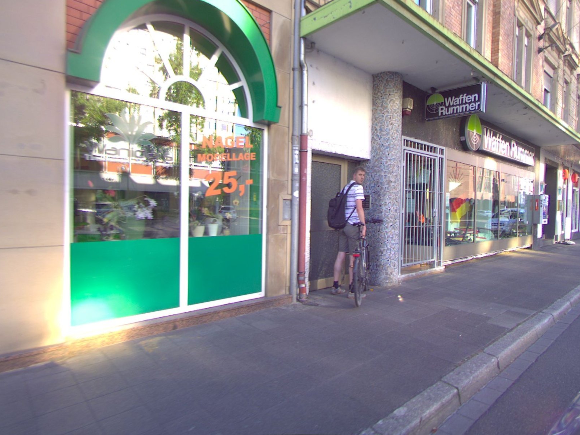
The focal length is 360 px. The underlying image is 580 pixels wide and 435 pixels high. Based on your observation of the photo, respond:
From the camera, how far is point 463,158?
8.38 meters

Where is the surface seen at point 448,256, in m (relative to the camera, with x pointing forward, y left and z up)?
(8.08, -3.62, -0.85)

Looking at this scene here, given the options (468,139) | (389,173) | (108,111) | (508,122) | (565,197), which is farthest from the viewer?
(565,197)

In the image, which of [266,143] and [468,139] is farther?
[468,139]

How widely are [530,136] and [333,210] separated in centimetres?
991

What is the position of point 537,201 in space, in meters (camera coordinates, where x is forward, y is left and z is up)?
(12.35, -8.70, 0.55)

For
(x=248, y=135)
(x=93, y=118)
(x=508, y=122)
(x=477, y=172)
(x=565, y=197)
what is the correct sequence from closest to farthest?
(x=248, y=135) → (x=93, y=118) → (x=508, y=122) → (x=477, y=172) → (x=565, y=197)

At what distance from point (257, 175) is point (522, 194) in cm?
1044

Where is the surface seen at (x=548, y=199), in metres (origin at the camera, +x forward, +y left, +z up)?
(12.54, -9.22, 0.61)

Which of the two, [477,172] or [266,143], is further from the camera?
[477,172]

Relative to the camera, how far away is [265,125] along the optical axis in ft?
16.0

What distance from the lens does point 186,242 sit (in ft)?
13.7

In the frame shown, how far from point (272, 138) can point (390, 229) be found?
2.78 metres

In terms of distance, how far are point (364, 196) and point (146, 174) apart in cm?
571

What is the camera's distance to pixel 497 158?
988 centimetres

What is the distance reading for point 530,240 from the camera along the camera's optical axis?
11970 millimetres

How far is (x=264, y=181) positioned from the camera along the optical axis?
4.90 meters

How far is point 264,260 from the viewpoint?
16.2 feet

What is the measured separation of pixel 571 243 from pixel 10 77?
17.6 m

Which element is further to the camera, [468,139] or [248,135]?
[468,139]

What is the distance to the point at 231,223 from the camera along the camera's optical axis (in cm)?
539

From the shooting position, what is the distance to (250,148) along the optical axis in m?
5.03

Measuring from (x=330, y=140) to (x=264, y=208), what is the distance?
1679 millimetres
